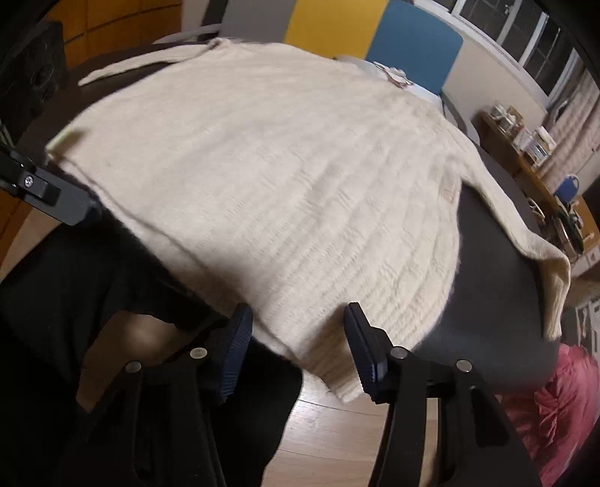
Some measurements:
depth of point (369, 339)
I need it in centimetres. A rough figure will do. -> ~8 cm.
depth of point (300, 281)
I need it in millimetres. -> ~127 mm.
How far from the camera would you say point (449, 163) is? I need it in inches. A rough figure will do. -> ~9 in.
